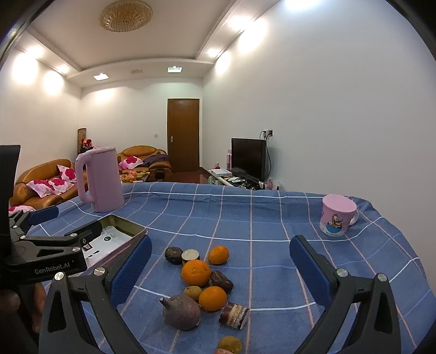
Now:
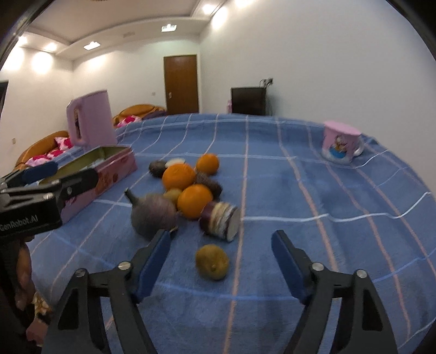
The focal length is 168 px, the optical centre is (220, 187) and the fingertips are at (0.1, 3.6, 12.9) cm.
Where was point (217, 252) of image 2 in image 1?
[234, 343]
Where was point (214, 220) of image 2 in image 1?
[231, 319]
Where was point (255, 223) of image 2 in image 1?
[259, 314]
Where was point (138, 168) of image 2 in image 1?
[152, 249]
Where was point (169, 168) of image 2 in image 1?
[188, 264]
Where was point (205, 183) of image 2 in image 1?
[220, 282]
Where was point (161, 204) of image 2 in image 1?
[190, 309]
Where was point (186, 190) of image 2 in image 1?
[206, 290]
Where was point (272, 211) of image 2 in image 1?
[273, 302]
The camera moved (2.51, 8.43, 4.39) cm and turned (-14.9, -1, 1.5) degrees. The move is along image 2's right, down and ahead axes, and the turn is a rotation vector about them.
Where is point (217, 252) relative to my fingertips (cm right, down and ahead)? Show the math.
Same point in image 1: (234, 343)
Lens distortion: too large to triangulate
Depth by eye ≈ 12.0 cm
Right of the camera ≈ -0.2 cm
Down from the camera ≈ 4.9 cm
From the fingertips = (right, down, depth) − fingertips = (-0.2, 4.9, 12.0) − (0.1, 3.6, 12.9) = (-0.3, 1.3, -0.9) cm
If I closed now, would that point be between the fingertips? yes
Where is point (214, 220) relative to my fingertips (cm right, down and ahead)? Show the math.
Same point in image 1: (231, 319)
Lens distortion: too large to triangulate
Depth by eye ≈ 14.5 cm
Right of the camera = (x − centre x) × depth / focal length = (214 − 220) × 14.5 / 168 = -0.5 cm
Down from the camera = (y − centre y) × depth / focal length = (220 − 187) × 14.5 / 168 = 2.8 cm
From the fingertips = (right, down, depth) − fingertips = (-0.5, 2.8, 14.5) − (0.1, 3.6, 12.9) = (-0.6, -0.8, 1.6) cm
If I closed now, would that point be between the fingertips? no
